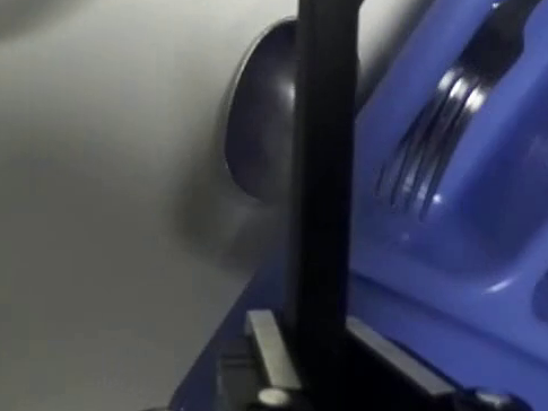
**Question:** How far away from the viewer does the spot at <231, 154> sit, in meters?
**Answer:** 0.254 meters

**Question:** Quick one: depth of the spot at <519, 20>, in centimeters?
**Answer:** 25.9 centimeters

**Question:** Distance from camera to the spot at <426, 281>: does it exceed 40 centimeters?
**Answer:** Nope

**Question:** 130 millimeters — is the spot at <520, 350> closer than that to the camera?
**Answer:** Nope

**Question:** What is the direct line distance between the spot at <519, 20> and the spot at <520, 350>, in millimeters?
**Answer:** 106 millimeters

